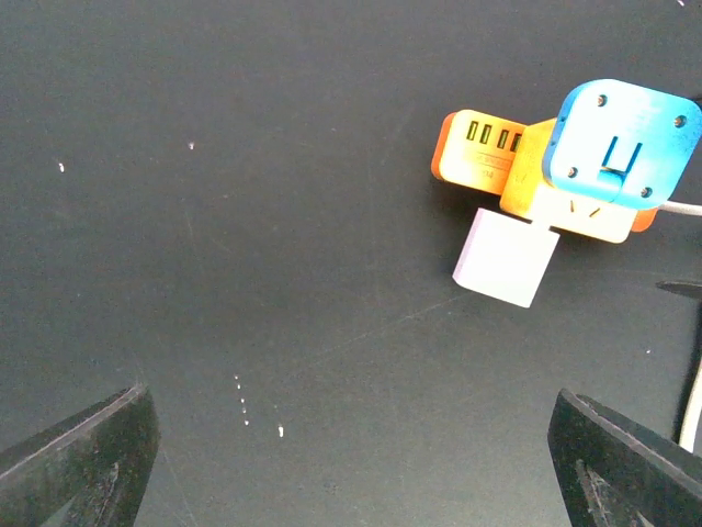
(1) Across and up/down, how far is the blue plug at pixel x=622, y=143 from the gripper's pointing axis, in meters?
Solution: To line the gripper up with the blue plug at pixel x=622, y=143 in its own frame, it should move 0.133 m right and 0.035 m up.
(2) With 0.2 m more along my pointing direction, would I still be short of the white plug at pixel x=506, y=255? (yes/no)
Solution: No
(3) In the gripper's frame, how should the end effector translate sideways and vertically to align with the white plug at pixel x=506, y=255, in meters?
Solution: To center the white plug at pixel x=506, y=255 on the tool axis, the gripper moves 0.092 m right and 0.037 m down.
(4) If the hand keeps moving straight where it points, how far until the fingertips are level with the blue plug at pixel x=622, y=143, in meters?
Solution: 0.150 m from the fingertips.
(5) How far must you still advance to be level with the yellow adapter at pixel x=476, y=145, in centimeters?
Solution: 21.6 cm.
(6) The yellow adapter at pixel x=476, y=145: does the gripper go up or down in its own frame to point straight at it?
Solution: In the gripper frame, pointing straight at the yellow adapter at pixel x=476, y=145 requires the gripper to move up.
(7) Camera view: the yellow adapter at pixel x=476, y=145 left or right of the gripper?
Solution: Hmm, right.
